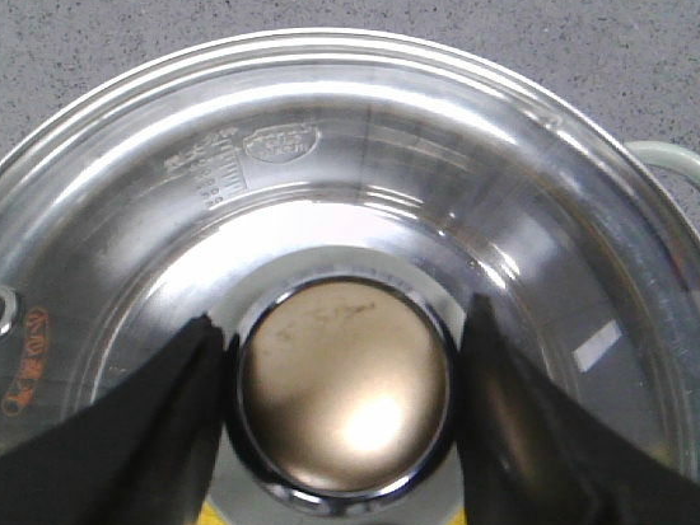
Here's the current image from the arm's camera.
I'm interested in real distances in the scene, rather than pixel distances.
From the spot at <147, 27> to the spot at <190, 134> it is 21 centimetres.
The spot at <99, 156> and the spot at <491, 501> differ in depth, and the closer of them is the spot at <491, 501>.
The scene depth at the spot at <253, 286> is 12 centimetres.
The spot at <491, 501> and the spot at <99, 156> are 15 centimetres apart.
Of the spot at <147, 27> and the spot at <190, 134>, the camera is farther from the spot at <147, 27>.
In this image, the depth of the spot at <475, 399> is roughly 11 centimetres.
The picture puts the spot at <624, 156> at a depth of 19 centimetres.
